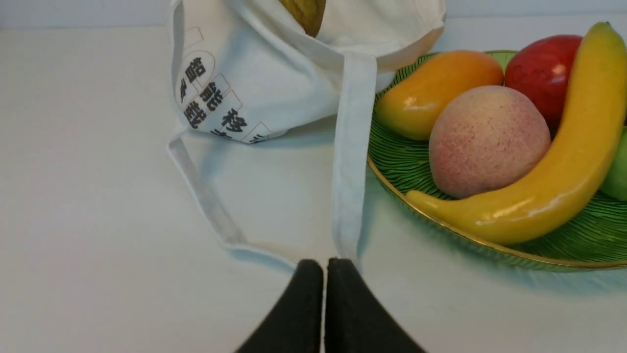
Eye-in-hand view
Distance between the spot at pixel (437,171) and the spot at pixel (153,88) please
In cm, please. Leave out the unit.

28.2

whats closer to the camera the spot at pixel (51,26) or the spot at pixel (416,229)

spot at pixel (416,229)

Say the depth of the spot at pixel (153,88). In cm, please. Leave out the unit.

42.7

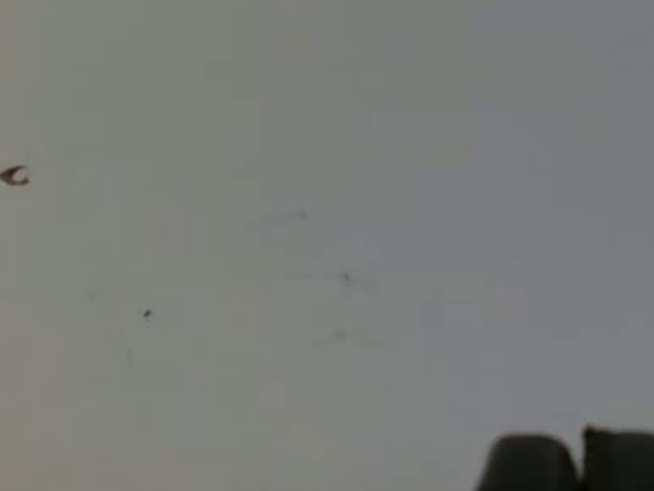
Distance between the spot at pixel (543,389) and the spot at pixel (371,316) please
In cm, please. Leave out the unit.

4.9

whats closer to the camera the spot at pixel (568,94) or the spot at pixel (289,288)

spot at pixel (289,288)

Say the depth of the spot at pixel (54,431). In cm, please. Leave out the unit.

35.5

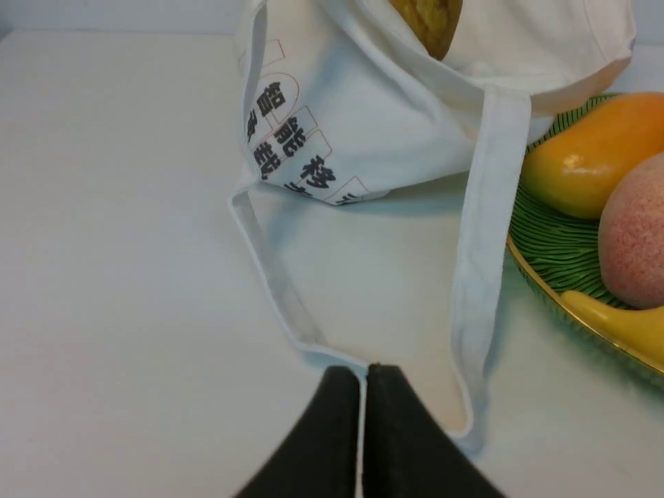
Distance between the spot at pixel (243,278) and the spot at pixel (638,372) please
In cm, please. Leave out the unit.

19.1

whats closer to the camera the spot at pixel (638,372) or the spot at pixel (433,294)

spot at pixel (638,372)

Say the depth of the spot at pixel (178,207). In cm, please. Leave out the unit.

37.1

